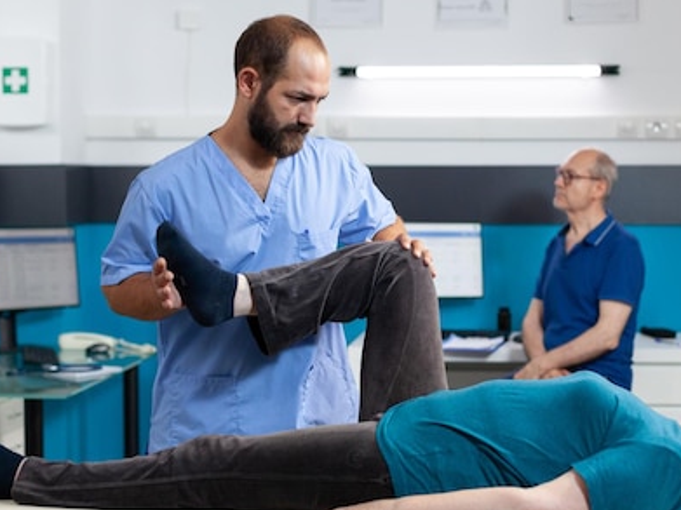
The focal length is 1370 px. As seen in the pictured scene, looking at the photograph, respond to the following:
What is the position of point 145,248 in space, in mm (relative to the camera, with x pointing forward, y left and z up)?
(2549, 358, 13)

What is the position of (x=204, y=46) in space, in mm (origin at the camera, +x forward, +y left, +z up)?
(4856, 475, 733)

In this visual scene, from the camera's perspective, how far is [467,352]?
4258mm

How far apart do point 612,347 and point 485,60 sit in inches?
50.6

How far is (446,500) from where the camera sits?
212 cm

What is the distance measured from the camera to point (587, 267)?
4.01 metres

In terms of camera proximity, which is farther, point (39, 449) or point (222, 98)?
point (222, 98)

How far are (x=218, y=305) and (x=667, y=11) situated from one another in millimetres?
2767

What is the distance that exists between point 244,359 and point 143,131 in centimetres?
244

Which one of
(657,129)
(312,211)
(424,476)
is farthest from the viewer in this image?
(657,129)

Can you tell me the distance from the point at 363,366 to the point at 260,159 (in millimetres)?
446

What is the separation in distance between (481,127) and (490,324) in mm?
683

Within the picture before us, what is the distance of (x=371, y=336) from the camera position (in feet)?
8.23

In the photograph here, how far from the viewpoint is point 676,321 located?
4663mm

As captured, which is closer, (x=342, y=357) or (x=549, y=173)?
(x=342, y=357)

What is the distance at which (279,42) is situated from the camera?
2484mm

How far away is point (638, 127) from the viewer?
4.61m

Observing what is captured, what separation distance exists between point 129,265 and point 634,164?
2542 mm

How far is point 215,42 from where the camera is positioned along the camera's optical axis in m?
4.85

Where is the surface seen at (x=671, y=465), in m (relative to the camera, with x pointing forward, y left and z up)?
(2.11, -0.52, -0.33)

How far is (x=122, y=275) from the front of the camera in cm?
253

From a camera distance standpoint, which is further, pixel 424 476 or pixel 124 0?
pixel 124 0

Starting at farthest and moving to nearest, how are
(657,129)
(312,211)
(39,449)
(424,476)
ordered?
(657,129)
(39,449)
(312,211)
(424,476)
